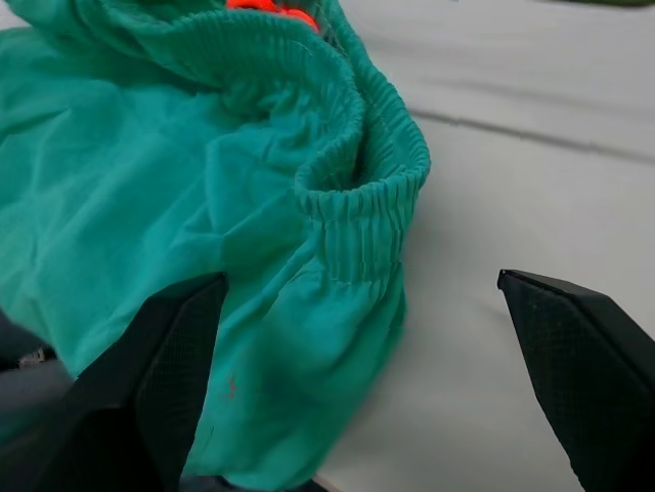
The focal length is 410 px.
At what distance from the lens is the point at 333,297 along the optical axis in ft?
0.325

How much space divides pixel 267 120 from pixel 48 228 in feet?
0.287

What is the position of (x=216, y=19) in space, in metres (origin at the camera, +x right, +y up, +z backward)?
(-0.036, 0.075, -0.133)

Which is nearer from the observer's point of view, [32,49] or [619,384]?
[619,384]

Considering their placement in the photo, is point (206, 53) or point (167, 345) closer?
point (167, 345)

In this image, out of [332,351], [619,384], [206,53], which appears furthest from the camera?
[206,53]

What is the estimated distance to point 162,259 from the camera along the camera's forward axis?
12.1 centimetres

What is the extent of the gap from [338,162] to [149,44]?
0.327 ft

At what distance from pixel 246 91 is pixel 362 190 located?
3.54 inches

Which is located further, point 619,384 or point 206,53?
point 206,53

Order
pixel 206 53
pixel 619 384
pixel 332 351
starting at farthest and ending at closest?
pixel 206 53
pixel 332 351
pixel 619 384

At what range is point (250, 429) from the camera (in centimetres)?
10.4

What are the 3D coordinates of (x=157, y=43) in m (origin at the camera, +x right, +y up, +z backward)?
(-0.062, 0.076, -0.149)

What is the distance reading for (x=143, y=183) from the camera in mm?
141

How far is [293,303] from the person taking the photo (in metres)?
0.101

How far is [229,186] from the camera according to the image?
0.405 ft

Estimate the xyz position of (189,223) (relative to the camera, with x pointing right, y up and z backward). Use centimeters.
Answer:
(-4.1, 0.7, -12.2)

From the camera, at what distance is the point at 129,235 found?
134mm

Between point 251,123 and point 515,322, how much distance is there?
0.381 feet

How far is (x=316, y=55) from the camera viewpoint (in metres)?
0.123

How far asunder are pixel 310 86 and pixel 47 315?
11.2cm

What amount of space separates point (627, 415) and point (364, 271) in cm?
5.4

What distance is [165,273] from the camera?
117 millimetres
